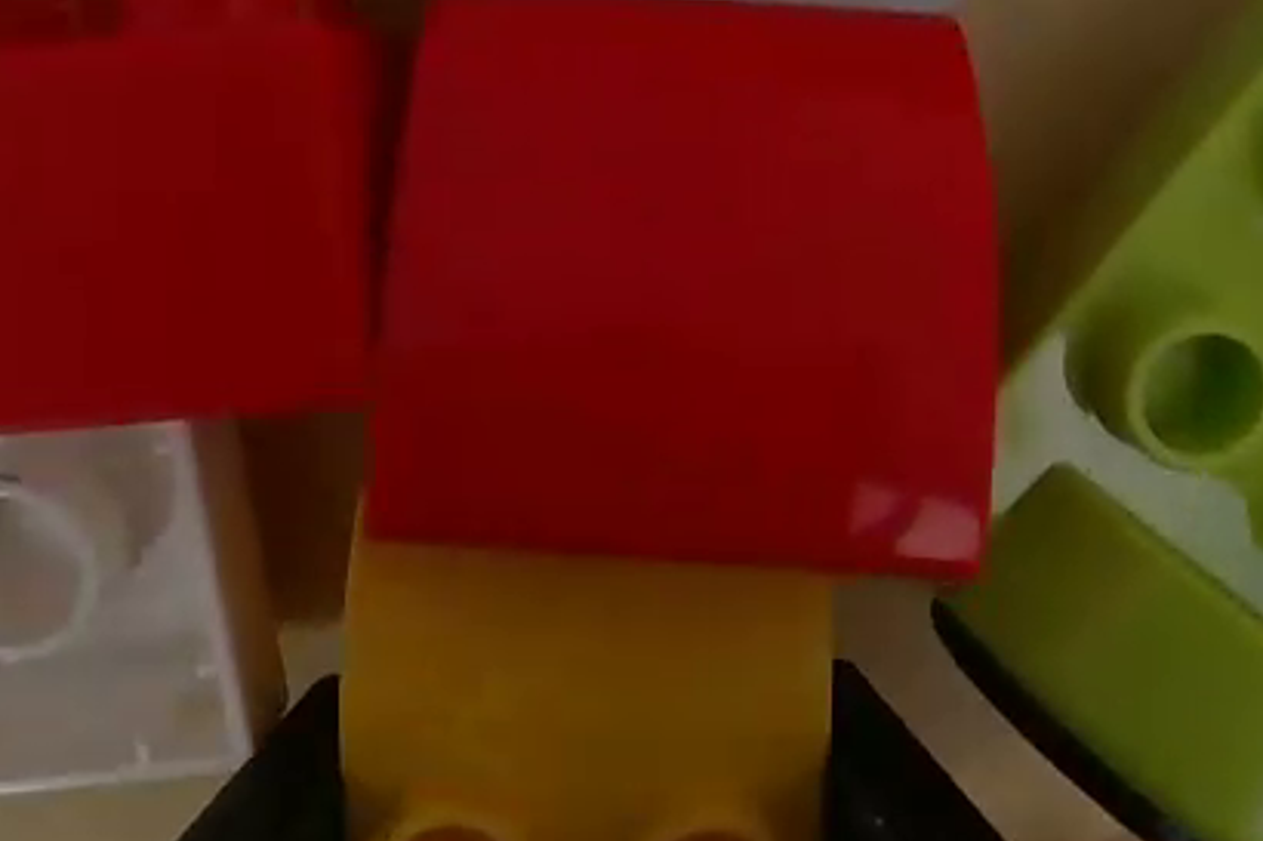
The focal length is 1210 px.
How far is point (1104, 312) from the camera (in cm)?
7.3
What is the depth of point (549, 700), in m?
0.073
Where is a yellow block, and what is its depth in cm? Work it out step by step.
Pixel: (583, 743)
Edges: (349, 785), (817, 785)
Size in pixels = 817 - 349 = 468 px
Real size ~ 2.8 cm
Depth = focal length * real size / size in pixels = 1210 * 2.8 / 468 = 7.2 cm
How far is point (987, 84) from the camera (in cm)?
9.0
